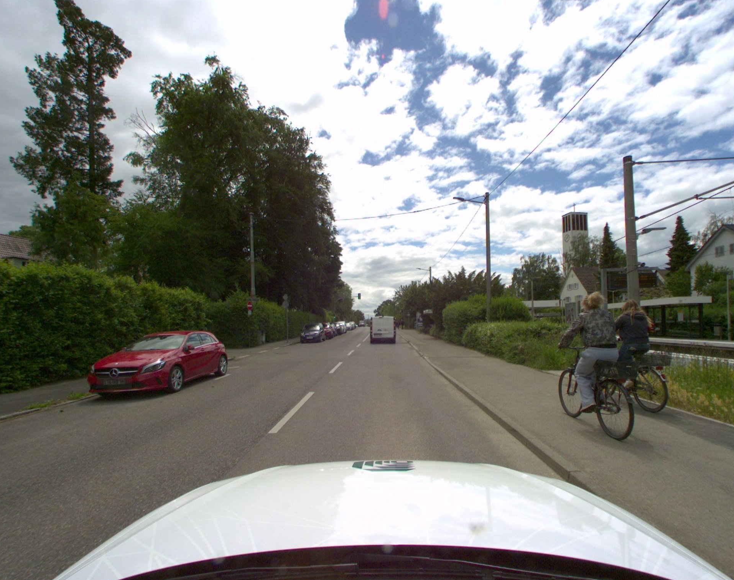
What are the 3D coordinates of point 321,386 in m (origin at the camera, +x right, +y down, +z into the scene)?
(-1.09, 2.29, 8.82)

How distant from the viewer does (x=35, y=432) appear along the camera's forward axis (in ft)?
18.5

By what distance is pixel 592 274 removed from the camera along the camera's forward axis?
7714cm

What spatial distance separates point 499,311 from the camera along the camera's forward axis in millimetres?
21215

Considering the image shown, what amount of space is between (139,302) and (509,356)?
44.3 feet

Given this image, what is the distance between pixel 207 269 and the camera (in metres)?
32.3

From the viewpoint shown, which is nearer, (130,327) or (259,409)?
(259,409)

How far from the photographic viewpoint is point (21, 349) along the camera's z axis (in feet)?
31.1

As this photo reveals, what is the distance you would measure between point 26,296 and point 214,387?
5330 millimetres

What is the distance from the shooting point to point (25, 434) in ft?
18.4

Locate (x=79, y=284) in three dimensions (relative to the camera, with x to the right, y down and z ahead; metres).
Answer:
(-8.43, -0.13, 11.26)

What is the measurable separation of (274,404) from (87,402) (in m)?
4.37

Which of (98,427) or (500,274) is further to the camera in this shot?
(500,274)

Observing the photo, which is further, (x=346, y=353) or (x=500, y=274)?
(x=500, y=274)

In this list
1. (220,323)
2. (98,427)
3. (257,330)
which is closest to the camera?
(98,427)

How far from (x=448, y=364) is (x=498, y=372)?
7.58 feet

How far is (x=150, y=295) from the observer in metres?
14.5

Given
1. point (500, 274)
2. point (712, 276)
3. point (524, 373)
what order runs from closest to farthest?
point (524, 373)
point (500, 274)
point (712, 276)

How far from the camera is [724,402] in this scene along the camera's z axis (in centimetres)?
575

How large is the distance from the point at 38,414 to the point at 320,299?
1891 inches

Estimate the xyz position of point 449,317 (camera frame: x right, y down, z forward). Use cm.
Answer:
(547, 179, 2438)

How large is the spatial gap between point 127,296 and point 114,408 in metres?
7.19

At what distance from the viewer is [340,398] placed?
7230 mm
